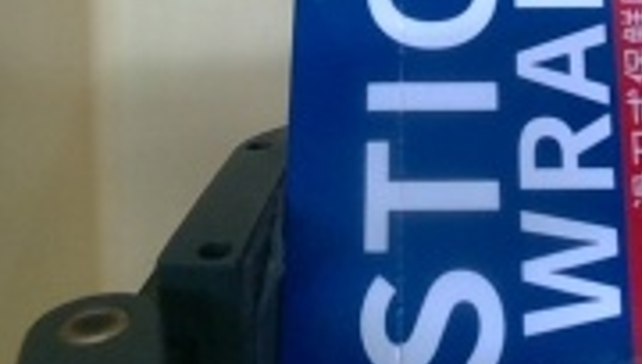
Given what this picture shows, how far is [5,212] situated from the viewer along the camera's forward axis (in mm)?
185

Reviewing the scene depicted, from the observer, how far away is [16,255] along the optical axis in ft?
0.63

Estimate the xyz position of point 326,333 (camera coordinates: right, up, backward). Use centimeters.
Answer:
(0.1, -1.6, -8.3)

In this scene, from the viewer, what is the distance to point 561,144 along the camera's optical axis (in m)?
0.08

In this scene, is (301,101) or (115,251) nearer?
(301,101)

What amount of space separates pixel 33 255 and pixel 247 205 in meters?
0.14

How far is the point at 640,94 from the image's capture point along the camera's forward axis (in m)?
0.08

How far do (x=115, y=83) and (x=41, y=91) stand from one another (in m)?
0.04

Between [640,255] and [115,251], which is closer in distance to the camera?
[640,255]

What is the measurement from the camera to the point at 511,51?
0.275ft

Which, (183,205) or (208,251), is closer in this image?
(208,251)

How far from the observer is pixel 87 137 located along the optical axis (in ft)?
0.78

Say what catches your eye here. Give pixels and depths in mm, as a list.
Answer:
- plastic wrap box [518, 148]: 82 mm

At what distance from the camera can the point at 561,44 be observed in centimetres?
8.3

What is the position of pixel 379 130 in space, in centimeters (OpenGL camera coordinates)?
(0.7, 0.6, -8.5)

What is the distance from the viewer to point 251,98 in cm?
24.4

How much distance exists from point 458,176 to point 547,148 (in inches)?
0.40
